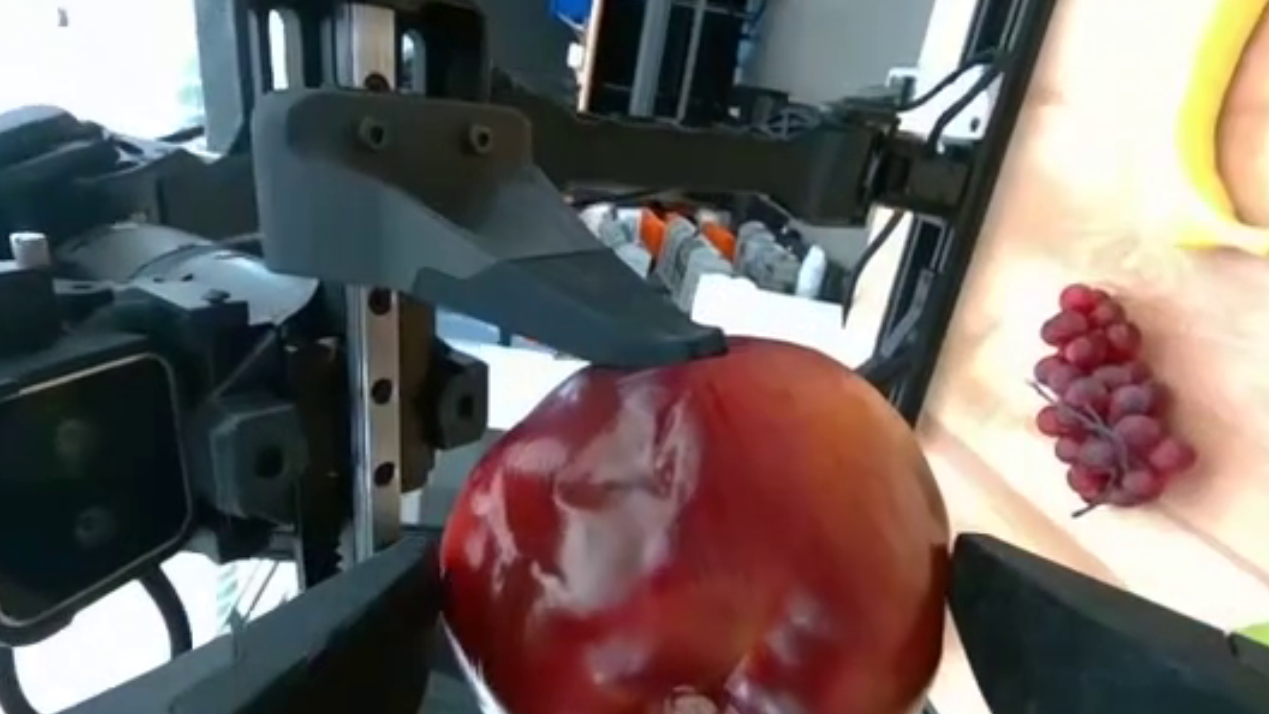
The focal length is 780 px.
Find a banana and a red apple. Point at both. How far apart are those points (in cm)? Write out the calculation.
Banana: at (1205, 222), depth ≈ 36.5 cm
Red apple: at (698, 527), depth ≈ 9.0 cm
Difference across the image ≈ 29.2 cm
Depth difference = 36.5 - 9.0 = 27.5 cm
Distance = √(difference across the image² + depth difference²) = √(29.2² + 27.5²) = 40.1 cm
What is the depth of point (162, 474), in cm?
15.4
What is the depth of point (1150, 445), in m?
0.378
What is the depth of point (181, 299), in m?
0.153
